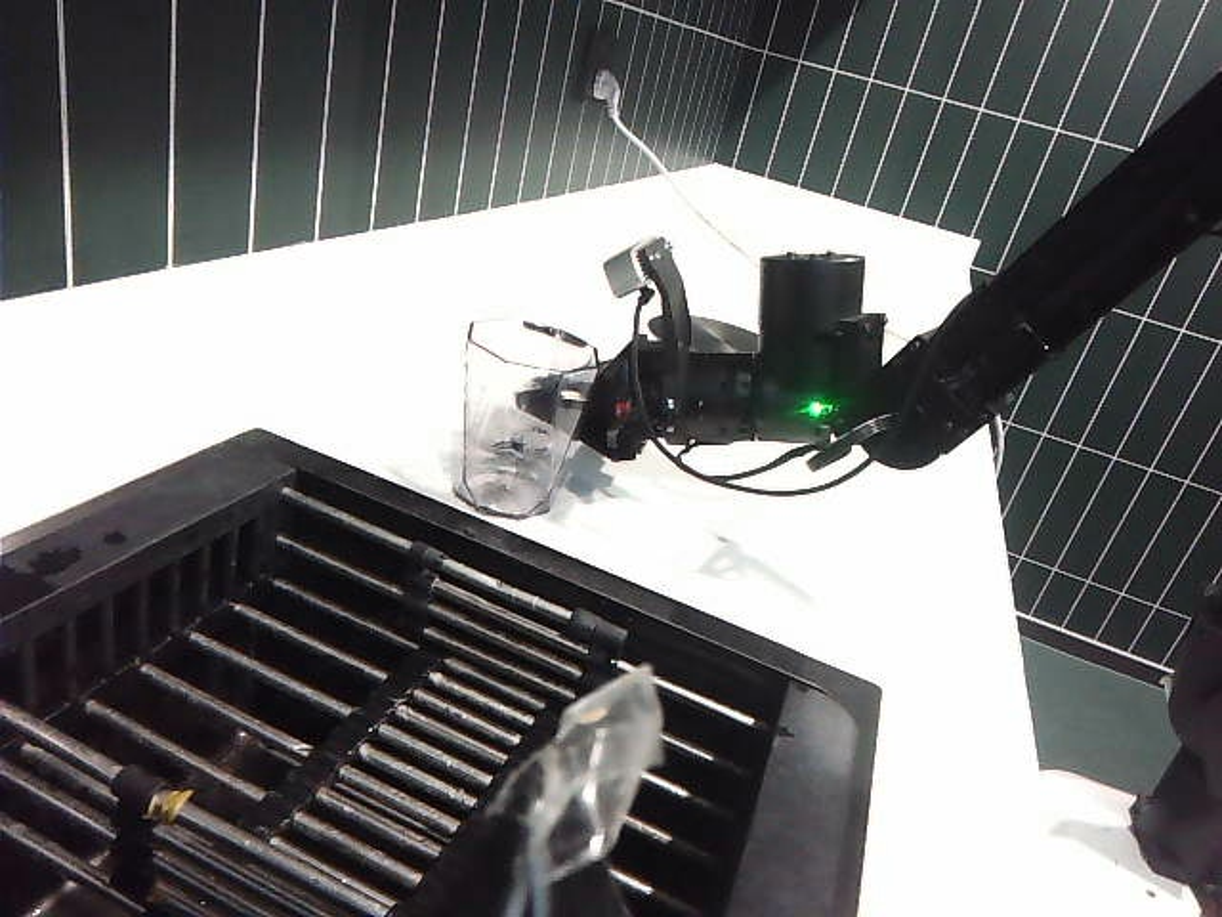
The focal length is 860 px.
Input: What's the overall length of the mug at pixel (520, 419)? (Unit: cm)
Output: Roughly 11.6 centimeters.
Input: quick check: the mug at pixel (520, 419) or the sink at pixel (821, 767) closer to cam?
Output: The sink is the nearer one.
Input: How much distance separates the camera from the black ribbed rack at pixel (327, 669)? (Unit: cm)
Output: Looks like 47.3 centimeters.
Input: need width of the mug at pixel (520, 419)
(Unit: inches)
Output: Maybe 2.5 inches.
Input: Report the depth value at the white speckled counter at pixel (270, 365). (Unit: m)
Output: Approximately 0.630 meters.
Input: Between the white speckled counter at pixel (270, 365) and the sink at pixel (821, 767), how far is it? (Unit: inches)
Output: Roughly 18.5 inches in a straight line.
